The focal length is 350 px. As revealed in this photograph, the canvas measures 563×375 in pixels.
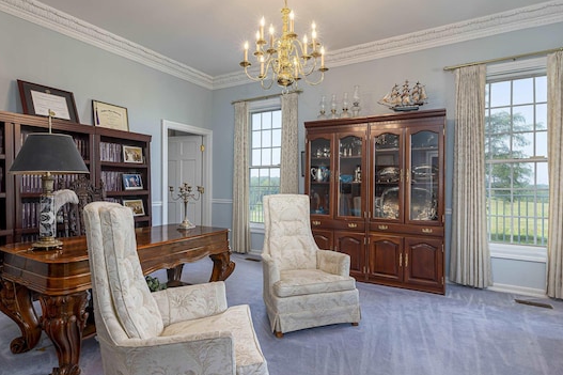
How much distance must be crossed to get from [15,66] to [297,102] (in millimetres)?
3392

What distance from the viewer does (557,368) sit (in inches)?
87.3

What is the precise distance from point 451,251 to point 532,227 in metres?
0.88

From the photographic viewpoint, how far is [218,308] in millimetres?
2093

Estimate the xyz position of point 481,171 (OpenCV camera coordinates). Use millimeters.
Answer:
(2233, -176, 3911)

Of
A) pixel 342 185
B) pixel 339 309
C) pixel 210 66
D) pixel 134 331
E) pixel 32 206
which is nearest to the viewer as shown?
pixel 134 331

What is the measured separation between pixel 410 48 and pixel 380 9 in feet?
2.99

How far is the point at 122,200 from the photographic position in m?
4.43

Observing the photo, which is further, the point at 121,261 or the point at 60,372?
the point at 60,372

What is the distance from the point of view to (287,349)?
8.16ft

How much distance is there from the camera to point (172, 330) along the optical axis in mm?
1827

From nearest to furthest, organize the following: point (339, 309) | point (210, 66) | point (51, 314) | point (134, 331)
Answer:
1. point (134, 331)
2. point (51, 314)
3. point (339, 309)
4. point (210, 66)

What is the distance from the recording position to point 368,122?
4.25 metres

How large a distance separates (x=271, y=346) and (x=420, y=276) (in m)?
2.13

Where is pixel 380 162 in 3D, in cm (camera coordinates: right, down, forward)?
(120, -29, 421)

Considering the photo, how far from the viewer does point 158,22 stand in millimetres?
4111

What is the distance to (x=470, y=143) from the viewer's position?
398cm

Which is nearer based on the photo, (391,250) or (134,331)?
(134,331)

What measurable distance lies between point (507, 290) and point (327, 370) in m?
2.79

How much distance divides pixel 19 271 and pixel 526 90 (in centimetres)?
496

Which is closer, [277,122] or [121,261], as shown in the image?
[121,261]

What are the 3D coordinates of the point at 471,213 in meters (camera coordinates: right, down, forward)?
(2.16, 0.29, 3.95)

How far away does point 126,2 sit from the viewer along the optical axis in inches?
144
